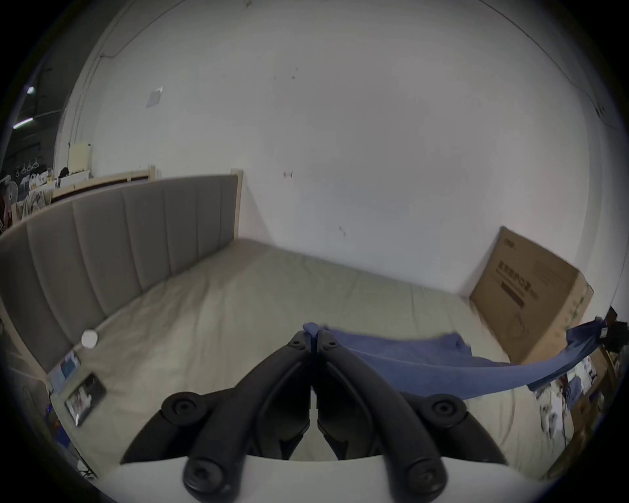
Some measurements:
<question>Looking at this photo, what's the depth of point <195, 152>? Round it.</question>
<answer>Around 93 cm</answer>
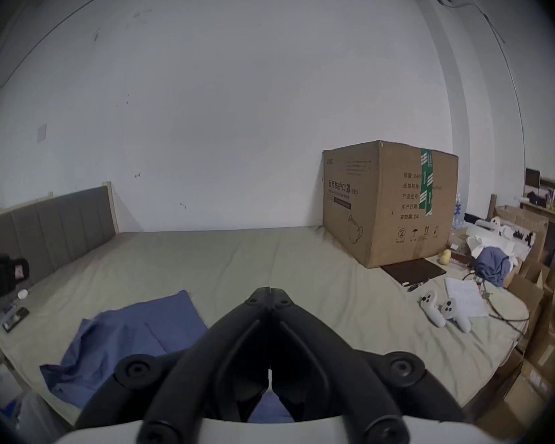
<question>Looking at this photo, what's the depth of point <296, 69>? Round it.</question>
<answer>Around 96 cm</answer>
